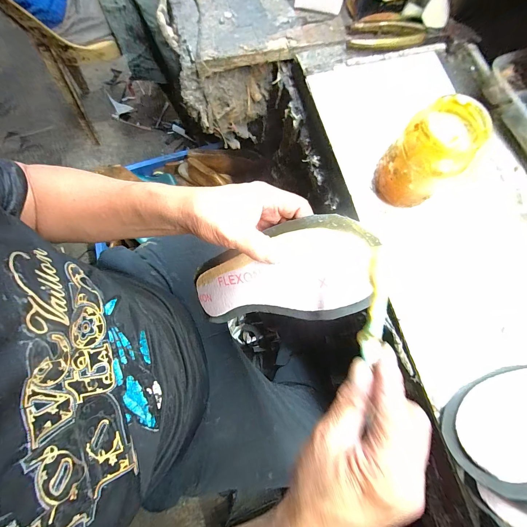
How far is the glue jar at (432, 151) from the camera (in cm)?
30.3
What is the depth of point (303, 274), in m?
0.290
